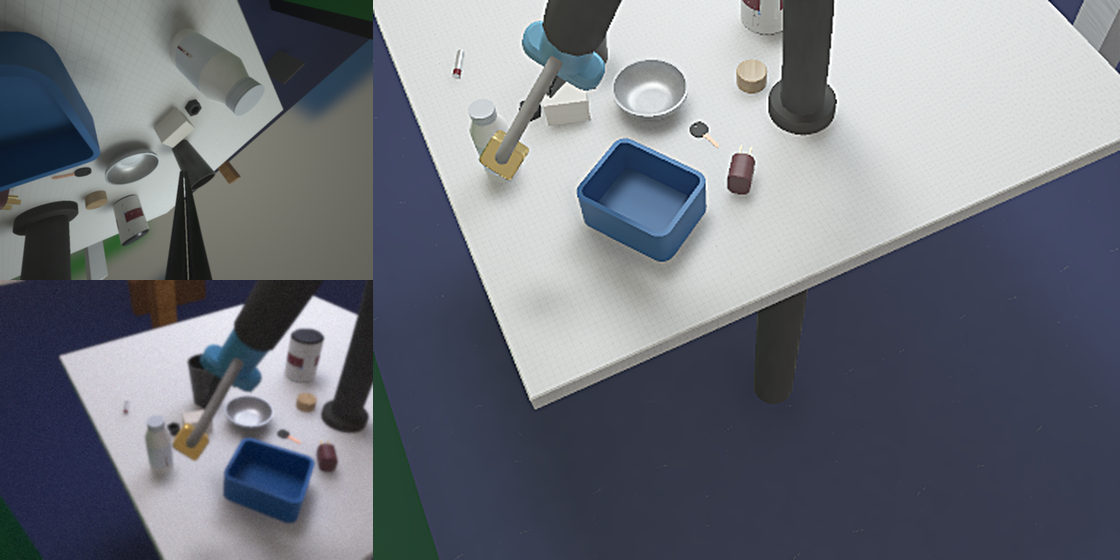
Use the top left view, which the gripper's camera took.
distance camera the cylinder at column 96, row 200
Answer in cm. Just the number.
28.7

Depth estimate for the key at column 76, row 173, please. Answer in cm. Just the number.
22.7

How far off is the nut at column 190, row 105 from whoever took this picture (cm)? Just the number.
23.2

Taking depth into account, what's the distance between the key at column 76, row 173 and the cylinder at column 96, row 200 (cm)? Just the number.
9.3

Compute the norm of the vector from the spot at column 95, row 228 to the bottle at column 215, row 72. Answer in cm. Just the number.
60.5

Estimate the camera's range to the block at column 174, row 128. Answer in cm. Just the number.
22.0

